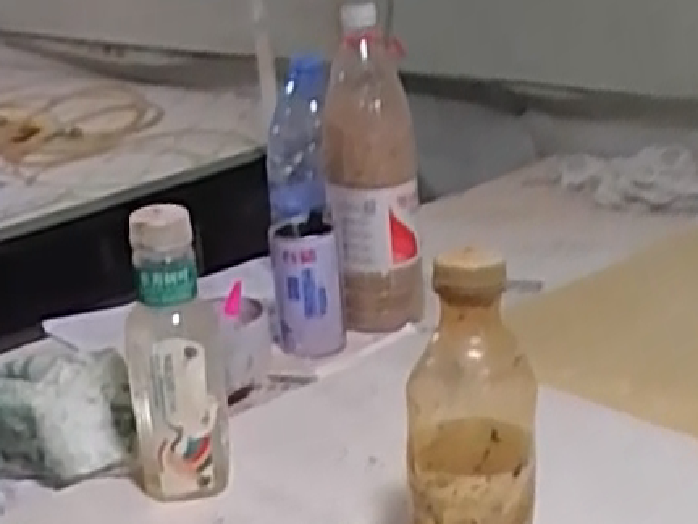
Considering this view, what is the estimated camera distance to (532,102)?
5.280 feet

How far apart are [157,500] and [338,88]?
1.371 ft

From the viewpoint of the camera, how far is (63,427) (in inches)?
31.76

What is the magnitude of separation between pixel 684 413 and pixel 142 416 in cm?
43.2

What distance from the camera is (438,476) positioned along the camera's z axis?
0.60 meters

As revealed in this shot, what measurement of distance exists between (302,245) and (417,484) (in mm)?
423

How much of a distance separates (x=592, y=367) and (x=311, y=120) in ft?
1.36

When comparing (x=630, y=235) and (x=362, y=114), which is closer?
(x=362, y=114)

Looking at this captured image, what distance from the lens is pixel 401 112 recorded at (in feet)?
3.12

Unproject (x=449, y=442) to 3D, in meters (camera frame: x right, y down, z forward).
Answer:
(0.058, 0.103, 0.636)

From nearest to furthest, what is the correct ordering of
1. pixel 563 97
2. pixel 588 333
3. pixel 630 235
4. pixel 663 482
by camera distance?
pixel 663 482 → pixel 588 333 → pixel 630 235 → pixel 563 97

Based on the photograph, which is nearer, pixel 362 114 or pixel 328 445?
pixel 328 445

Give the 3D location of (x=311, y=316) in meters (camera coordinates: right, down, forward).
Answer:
(-0.035, 0.050, 1.027)

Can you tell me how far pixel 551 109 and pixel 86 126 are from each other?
2.689 ft

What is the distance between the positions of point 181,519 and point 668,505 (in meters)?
0.33

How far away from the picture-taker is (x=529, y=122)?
162.3 cm

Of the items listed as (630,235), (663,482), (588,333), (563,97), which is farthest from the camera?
(563,97)

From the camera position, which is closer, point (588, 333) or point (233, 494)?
point (233, 494)

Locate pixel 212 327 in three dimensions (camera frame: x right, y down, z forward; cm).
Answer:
(-11.8, 5.6, 95.0)

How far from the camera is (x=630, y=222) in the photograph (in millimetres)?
1304

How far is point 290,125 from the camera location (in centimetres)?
116.7

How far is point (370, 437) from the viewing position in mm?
814

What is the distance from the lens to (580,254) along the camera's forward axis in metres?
1.28
